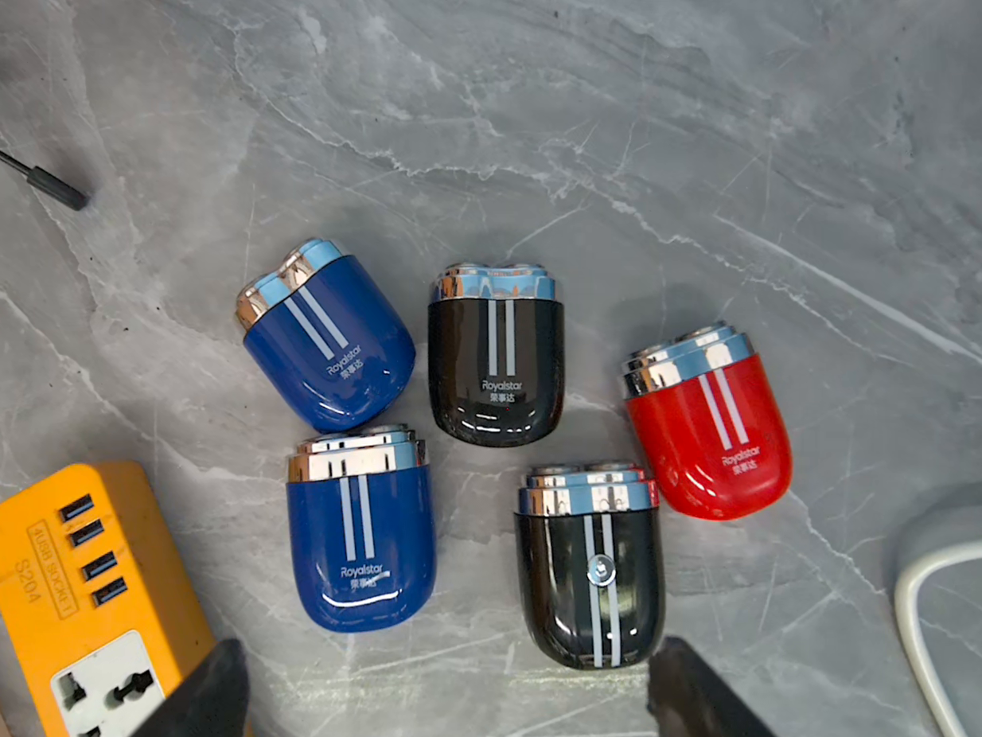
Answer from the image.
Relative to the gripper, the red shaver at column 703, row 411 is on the right.
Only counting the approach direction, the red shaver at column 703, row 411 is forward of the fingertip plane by 11.6 cm.
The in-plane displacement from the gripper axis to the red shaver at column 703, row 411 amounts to 9.6 cm to the right and 2.0 cm down.
